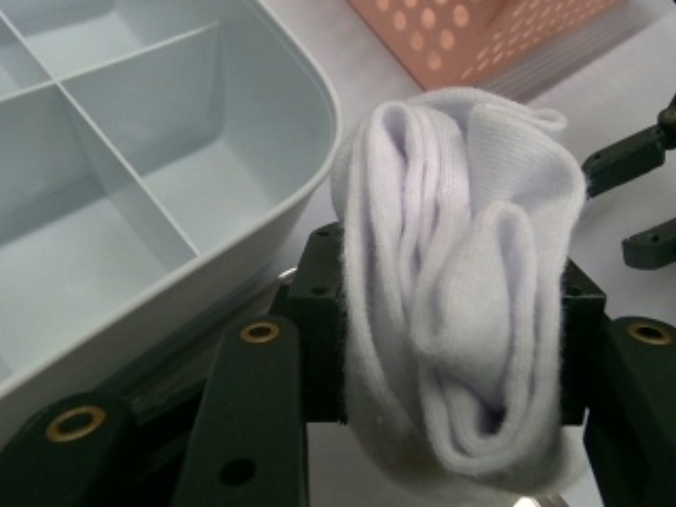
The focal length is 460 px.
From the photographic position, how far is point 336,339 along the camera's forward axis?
0.078 metres

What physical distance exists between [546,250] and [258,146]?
0.152m

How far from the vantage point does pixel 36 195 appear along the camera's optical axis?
0.590 feet

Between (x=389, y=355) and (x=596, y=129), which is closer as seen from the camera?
(x=389, y=355)

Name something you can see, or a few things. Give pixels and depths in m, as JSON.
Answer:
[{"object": "sock", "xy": [459, 294], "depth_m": 0.065}]

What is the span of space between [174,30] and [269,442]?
0.191 m

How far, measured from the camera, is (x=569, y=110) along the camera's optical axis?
11.71 inches

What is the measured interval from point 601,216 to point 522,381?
0.818 ft

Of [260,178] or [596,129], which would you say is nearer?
[260,178]

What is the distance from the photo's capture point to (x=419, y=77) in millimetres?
261

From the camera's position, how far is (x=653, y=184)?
0.294 m

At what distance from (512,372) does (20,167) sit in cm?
17.1

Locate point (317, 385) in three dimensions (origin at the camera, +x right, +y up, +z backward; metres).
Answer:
(-0.003, -0.023, -0.081)

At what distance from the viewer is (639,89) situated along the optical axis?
330mm

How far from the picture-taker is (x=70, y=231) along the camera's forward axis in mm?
183

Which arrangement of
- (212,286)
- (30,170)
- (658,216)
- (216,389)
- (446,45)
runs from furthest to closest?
(658,216)
(446,45)
(30,170)
(212,286)
(216,389)

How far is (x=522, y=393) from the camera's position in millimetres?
65

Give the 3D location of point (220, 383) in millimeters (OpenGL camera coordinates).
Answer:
(-15, -17, -63)
